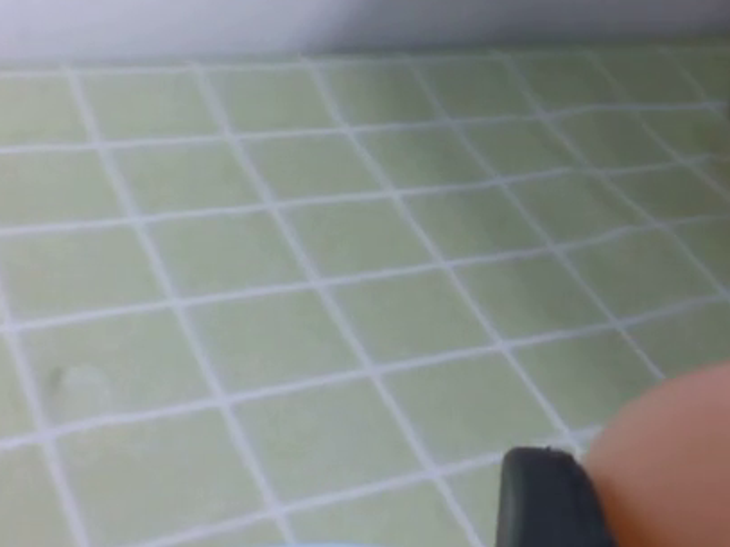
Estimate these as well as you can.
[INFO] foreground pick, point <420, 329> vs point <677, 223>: point <420, 329>
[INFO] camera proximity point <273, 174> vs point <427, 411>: point <427, 411>
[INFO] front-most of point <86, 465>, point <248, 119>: point <86, 465>
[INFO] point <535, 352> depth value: 387 mm
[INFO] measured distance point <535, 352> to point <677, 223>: 126 mm
